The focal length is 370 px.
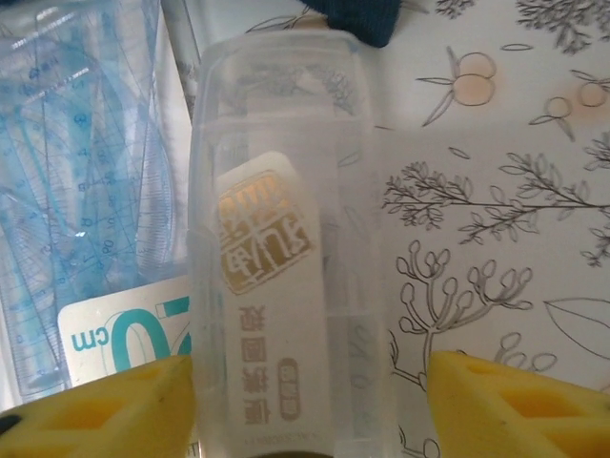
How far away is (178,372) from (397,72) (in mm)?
94

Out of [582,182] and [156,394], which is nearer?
[156,394]

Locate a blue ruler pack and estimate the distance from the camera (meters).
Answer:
(87,172), 0.109 meters

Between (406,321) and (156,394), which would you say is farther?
(406,321)

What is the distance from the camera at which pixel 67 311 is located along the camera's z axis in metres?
0.102

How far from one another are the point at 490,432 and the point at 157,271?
0.089 metres

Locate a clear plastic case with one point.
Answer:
(287, 191)

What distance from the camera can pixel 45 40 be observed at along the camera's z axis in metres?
0.112

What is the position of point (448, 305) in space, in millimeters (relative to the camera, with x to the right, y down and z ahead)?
(37, 21, 99)

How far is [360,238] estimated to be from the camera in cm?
10.2

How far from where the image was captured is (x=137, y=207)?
10.8cm

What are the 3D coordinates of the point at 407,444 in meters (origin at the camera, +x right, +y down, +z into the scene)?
(0.027, 0.058, 0.099)

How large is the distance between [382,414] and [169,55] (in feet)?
0.386

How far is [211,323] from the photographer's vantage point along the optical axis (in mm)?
80

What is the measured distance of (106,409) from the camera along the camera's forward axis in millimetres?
71

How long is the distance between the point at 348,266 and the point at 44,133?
9.9cm

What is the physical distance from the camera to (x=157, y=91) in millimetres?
108

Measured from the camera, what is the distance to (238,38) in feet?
0.351
